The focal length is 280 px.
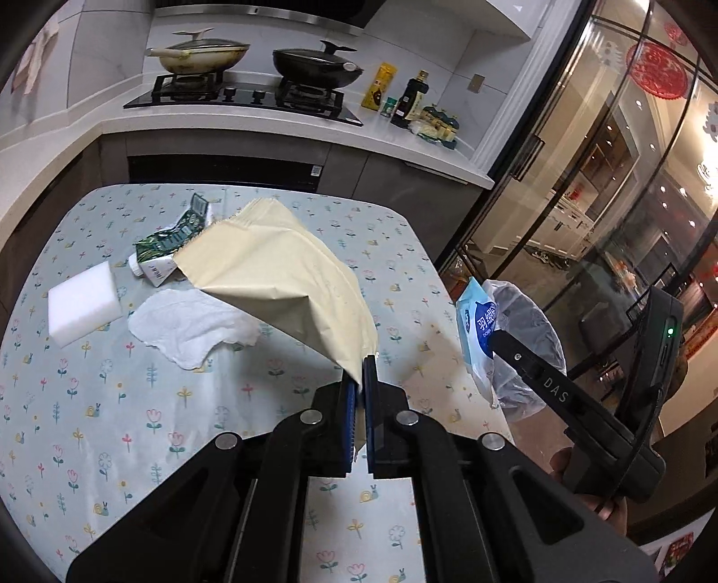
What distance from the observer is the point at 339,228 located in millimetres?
450

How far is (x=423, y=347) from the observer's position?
339 millimetres

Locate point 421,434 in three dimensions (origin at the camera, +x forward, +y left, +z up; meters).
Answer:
(0.067, -0.017, -0.039)

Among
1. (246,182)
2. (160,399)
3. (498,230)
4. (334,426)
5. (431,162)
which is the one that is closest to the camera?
(334,426)

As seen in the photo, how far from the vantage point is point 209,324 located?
0.855 feet

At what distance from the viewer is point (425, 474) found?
5.2cm

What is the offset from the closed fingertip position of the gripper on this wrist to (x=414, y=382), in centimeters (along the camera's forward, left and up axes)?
(16.9, -6.2, -7.0)

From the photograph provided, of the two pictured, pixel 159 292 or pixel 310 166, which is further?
pixel 310 166

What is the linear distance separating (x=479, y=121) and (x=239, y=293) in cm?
123.4

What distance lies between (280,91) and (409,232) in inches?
26.59

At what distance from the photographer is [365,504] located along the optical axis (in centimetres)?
19.4

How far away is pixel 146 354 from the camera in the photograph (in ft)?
0.692

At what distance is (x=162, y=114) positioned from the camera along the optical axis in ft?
1.453

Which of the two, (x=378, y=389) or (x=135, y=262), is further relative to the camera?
(x=135, y=262)

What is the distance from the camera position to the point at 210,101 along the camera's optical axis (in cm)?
55.0

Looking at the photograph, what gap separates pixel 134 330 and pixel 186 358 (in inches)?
2.84

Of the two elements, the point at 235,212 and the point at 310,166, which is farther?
the point at 310,166

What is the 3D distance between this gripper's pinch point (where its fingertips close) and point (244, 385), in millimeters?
160

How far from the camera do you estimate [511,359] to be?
18.3cm

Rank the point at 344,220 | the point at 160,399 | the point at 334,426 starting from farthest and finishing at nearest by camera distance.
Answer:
the point at 344,220 > the point at 160,399 > the point at 334,426

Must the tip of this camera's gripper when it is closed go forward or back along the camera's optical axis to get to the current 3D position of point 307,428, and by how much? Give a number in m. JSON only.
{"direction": "back", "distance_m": 0.061}

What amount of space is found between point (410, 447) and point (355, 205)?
0.502m

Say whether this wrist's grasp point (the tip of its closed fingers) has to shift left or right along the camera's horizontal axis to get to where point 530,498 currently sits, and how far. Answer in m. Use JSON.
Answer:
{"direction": "right", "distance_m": 0.041}

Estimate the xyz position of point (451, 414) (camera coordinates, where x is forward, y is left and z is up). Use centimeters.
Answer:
(28.5, -10.6, -14.2)

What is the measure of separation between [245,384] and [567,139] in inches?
94.38

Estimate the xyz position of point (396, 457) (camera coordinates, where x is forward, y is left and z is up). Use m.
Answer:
(0.064, -0.010, -0.044)

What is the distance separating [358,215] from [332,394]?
441mm
